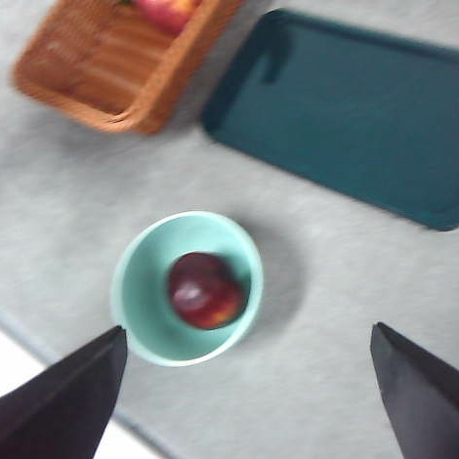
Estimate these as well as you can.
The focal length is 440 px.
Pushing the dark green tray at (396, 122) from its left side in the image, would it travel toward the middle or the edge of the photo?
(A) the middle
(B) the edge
(B)
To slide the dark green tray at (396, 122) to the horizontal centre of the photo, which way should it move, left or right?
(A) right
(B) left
(B)
